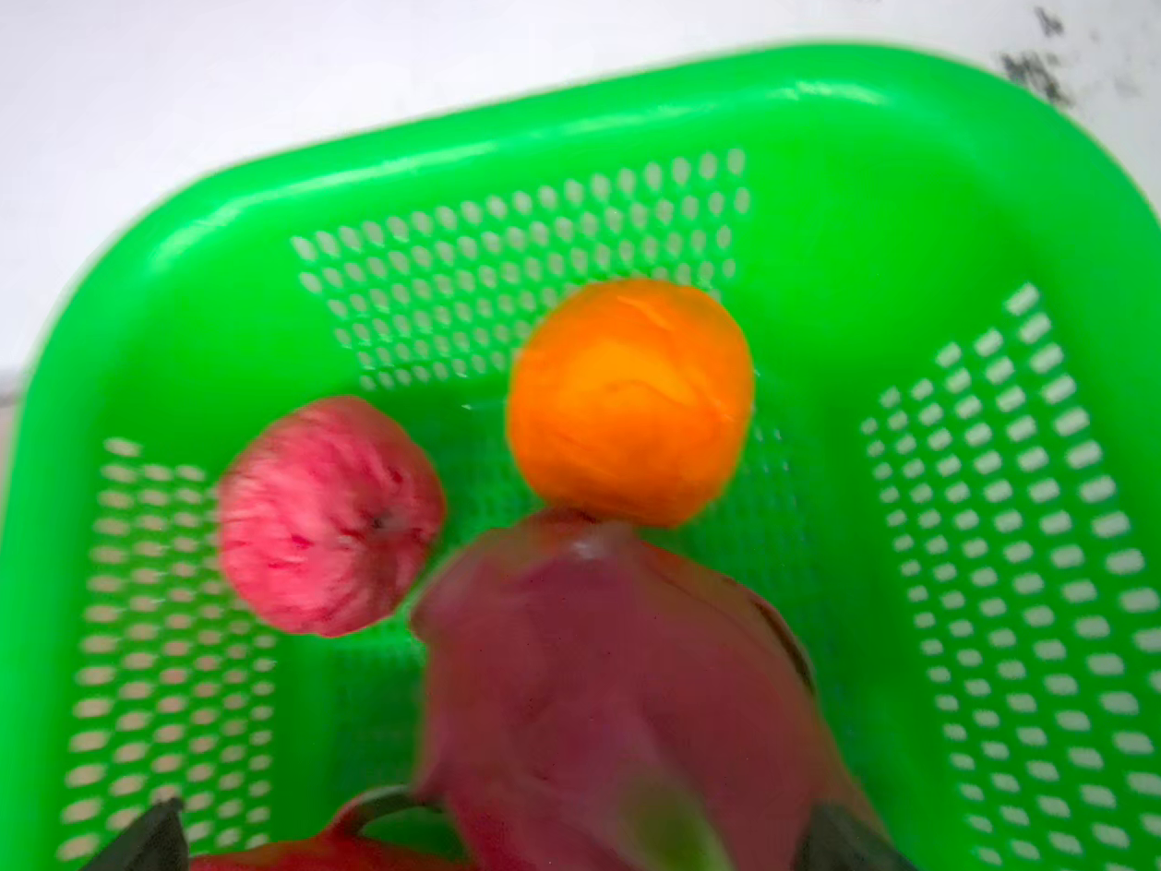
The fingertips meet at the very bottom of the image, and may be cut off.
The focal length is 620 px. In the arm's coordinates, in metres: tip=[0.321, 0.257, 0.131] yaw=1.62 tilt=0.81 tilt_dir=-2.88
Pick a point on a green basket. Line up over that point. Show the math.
Green basket: at (1012, 517)
Going straight down, the gripper lands at: (529, 807)
Offset right in the image ≈ 0.115 m
Offset up in the image ≈ 0.060 m
Image right, in the arm's axes = (cos(yaw), sin(yaw)) = (cos(1.62), sin(1.62)) = (-0.049, 0.999)
Image up, in the arm's axes = (-sin(yaw), cos(yaw)) = (-0.999, -0.049)
Move = offset right * image right + offset up * image up = 0.115 * (-0.049, 0.999) + 0.060 * (-0.999, -0.049) = (-0.066, 0.112) m
Target = tip + move = (0.321, 0.257) + (-0.066, 0.112) = (0.255, 0.369) m
Distance to move = sqrt((-0.066)^2 + 0.112^2) = 0.130 m
Lined up before the move (within 0.02 m)? 0.130 >= 0.02, so no
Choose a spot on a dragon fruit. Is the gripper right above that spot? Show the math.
Dragon fruit: at (631, 762)
Going straight down, the gripper lands at: (529, 807)
Offset right in the image ≈ 0.020 m
Offset up in the image ≈ 0.008 m
Image right, in the arm's axes = (cos(yaw), sin(yaw)) = (cos(1.62), sin(1.62)) = (-0.049, 0.999)
Image up, in the arm's axes = (-sin(yaw), cos(yaw)) = (-0.999, -0.049)
Move = offset right * image right + offset up * image up = 0.020 * (-0.049, 0.999) + 0.008 * (-0.999, -0.049) = (-0.009, 0.020) m
Target = tip + move = (0.321, 0.257) + (-0.009, 0.020) = (0.312, 0.277) m
Distance to move = sqrt((-0.009)^2 + 0.020^2) = 0.022 m
Lined up (within 0.02 m)? 0.022 >= 0.02, so no
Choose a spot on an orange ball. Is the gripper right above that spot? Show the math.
Orange ball: at (631, 375)
Going straight down, the gripper lands at: (529, 807)
Offset right in the image ≈ 0.025 m
Offset up in the image ≈ 0.095 m
Image right, in the arm's axes = (cos(yaw), sin(yaw)) = (cos(1.62), sin(1.62)) = (-0.049, 0.999)
Image up, in the arm's axes = (-sin(yaw), cos(yaw)) = (-0.999, -0.049)
Move = offset right * image right + offset up * image up = 0.025 * (-0.049, 0.999) + 0.095 * (-0.999, -0.049) = (-0.096, 0.020) m
Target = tip + move = (0.321, 0.257) + (-0.096, 0.020) = (0.225, 0.277) m
Distance to move = sqrt((-0.096)^2 + 0.020^2) = 0.098 m
Lined up (within 0.02 m)? 0.098 >= 0.02, so no
